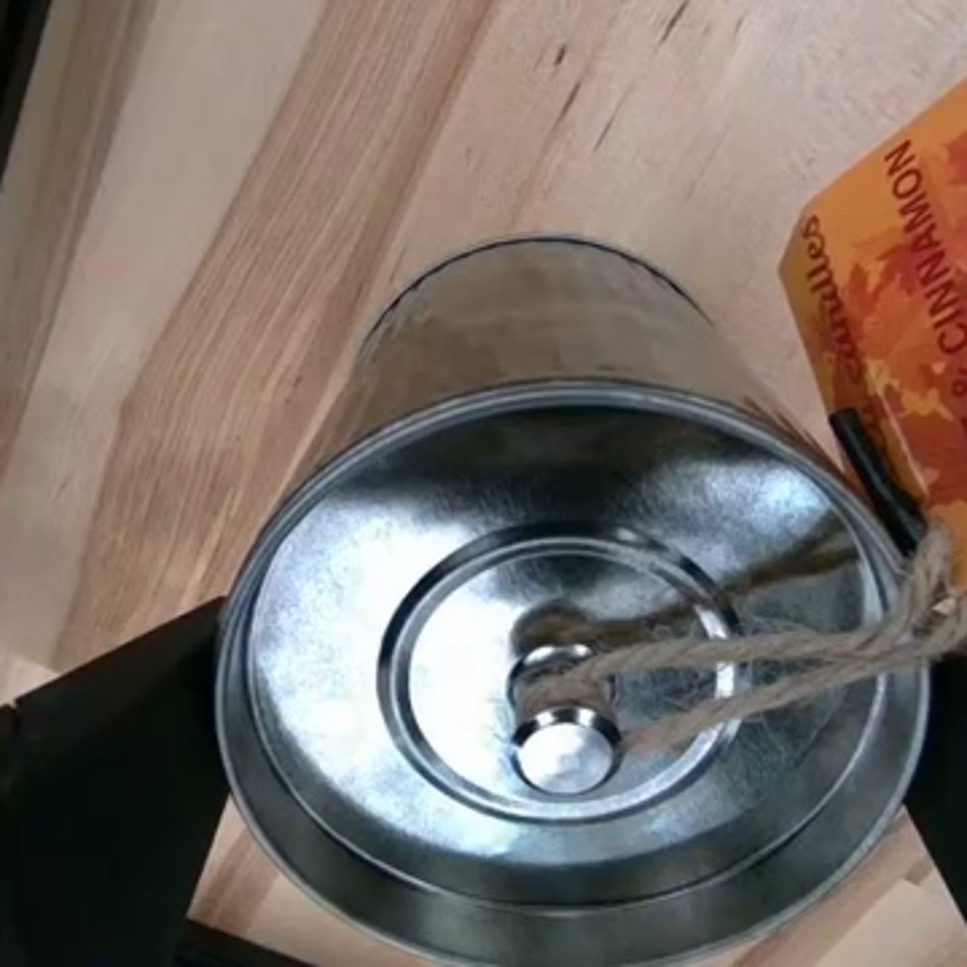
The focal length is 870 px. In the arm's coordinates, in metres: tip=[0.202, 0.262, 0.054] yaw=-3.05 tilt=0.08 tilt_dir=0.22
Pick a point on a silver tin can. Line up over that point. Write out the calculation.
Silver tin can: pixel (568, 479)
Spot straight below the gripper: (563, 643)
Offset right in the picture ≈ 0.000 m
Offset up in the picture ≈ 0.028 m
Picture right, in the arm's axes = (cos(yaw), sin(yaw)) = (cos(-3.05), sin(-3.05)) = (-0.996, -0.091)
Picture up, in the arm's axes = (-sin(yaw), cos(yaw)) = (0.091, -0.996)
Move = offset right × picture right + offset up × picture up = 0.000 × (-0.996, -0.091) + 0.028 × (0.091, -0.996) = (0.003, -0.028) m
Goal = tip + move = (0.202, 0.262) + (0.003, -0.028) = (0.205, 0.234) m
Distance to move = √(0.003² + (-0.028)²) = 0.028 m
Lined up already (within 0.02 m)? 0.028 ≥ 0.02, so no
